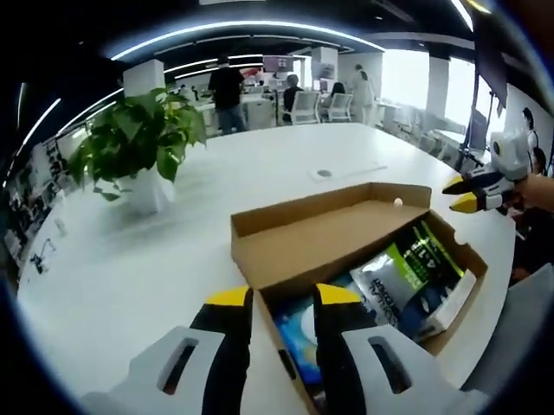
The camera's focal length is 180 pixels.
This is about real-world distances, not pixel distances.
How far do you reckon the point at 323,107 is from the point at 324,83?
around 91.7 centimeters
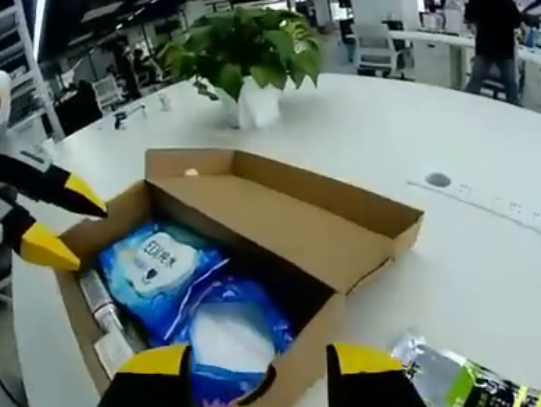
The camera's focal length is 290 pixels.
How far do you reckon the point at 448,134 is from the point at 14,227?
around 67.2 centimeters
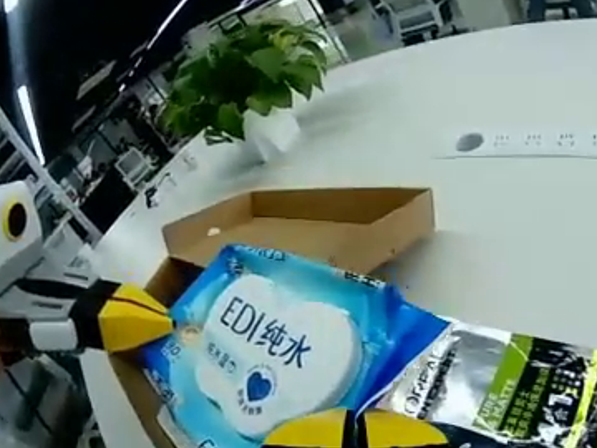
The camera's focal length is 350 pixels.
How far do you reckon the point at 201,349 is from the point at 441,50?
around 86.4 centimeters
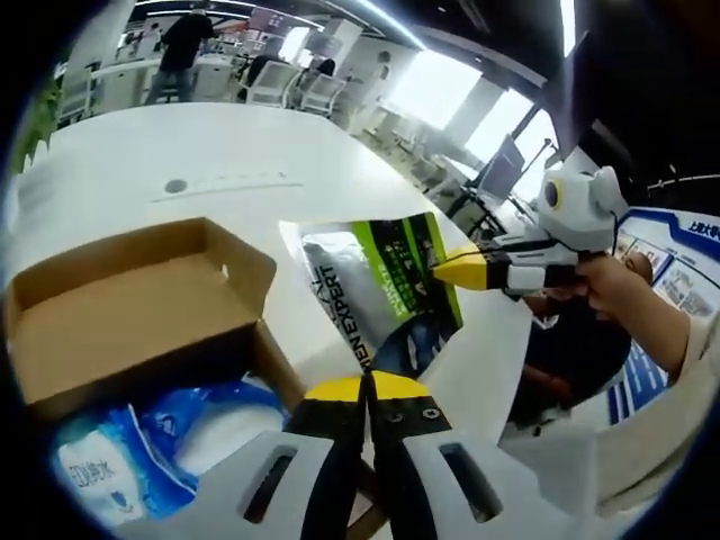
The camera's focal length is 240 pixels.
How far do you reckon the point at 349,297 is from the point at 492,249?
around 14.0 centimeters
